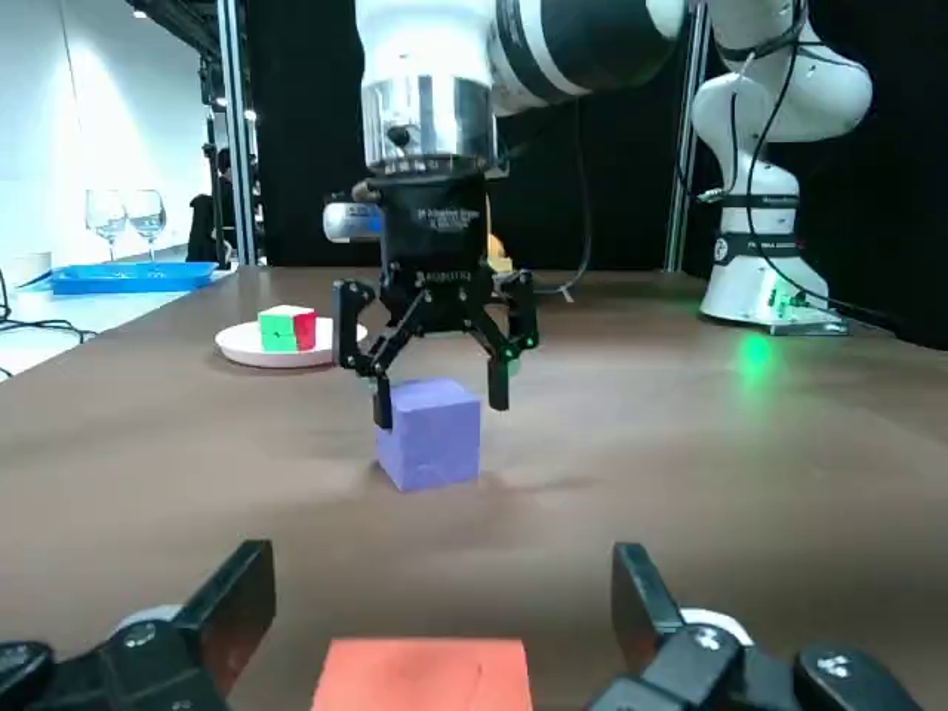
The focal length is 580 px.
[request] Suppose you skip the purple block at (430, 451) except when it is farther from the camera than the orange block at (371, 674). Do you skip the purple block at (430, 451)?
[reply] No.
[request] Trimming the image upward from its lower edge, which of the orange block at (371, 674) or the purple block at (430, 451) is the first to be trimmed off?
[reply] The orange block.
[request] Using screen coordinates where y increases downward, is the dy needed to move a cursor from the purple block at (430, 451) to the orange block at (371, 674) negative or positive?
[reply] Positive.
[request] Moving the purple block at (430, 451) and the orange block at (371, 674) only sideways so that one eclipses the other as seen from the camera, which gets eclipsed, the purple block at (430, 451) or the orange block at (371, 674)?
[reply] The purple block.
